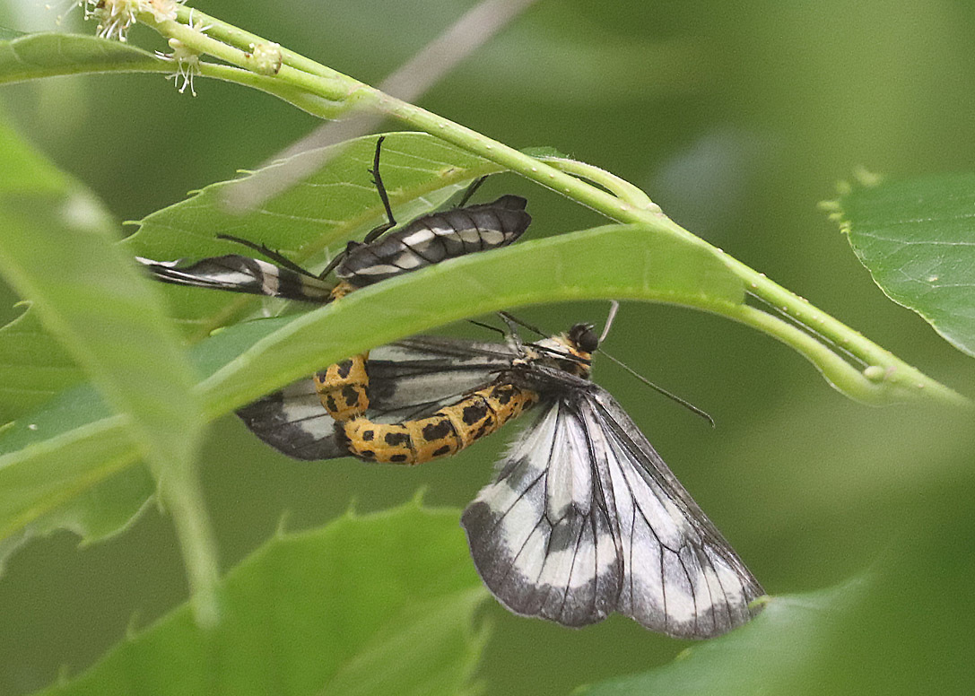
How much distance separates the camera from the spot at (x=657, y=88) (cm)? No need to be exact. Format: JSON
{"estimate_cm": 23}
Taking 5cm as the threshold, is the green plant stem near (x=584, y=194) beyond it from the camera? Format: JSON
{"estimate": true}
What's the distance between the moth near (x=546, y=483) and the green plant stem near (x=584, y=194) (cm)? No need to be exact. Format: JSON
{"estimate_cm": 4}
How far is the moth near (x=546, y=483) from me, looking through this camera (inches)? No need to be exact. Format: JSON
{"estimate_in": 6}
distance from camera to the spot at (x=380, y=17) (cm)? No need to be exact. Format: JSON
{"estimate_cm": 22}
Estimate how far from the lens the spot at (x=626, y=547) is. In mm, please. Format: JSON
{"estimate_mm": 156}
